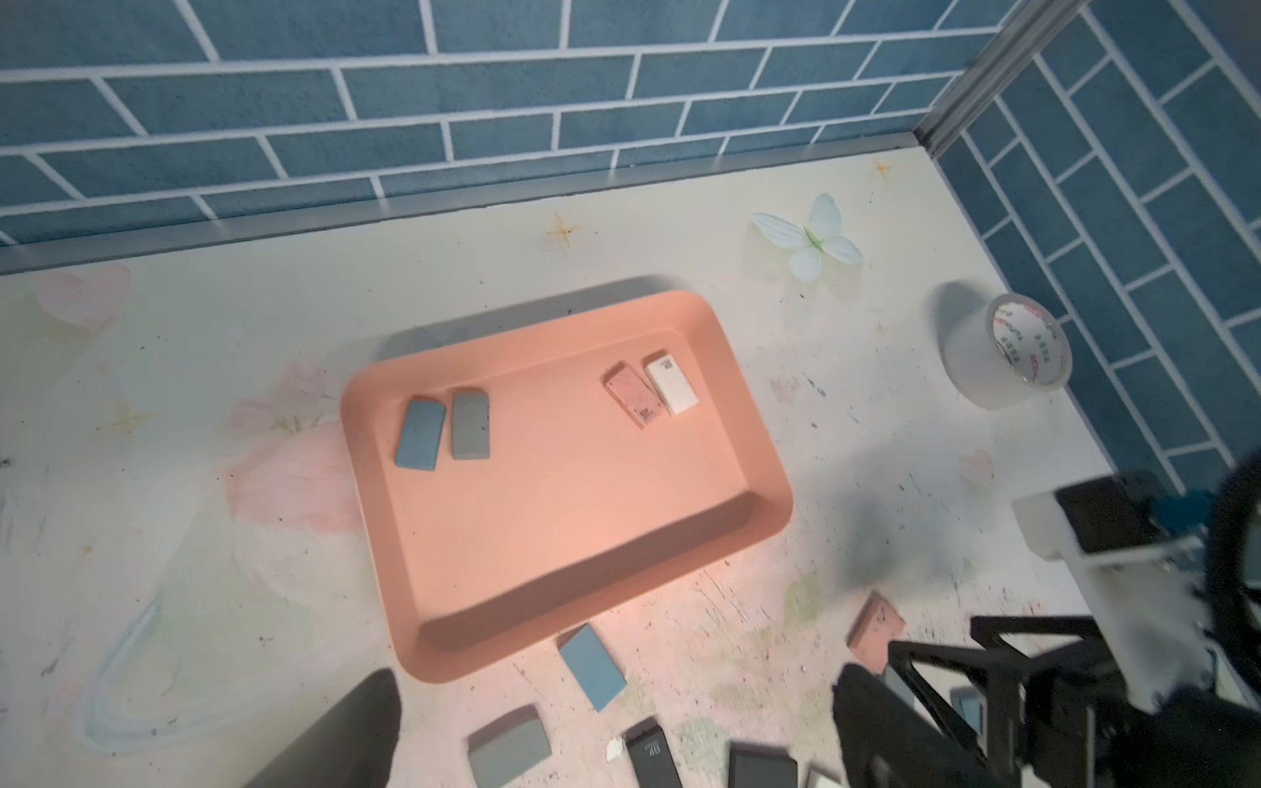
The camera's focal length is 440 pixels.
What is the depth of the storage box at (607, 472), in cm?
29.9
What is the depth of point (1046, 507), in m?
0.20
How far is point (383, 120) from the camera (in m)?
0.33
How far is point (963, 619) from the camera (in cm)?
35.8
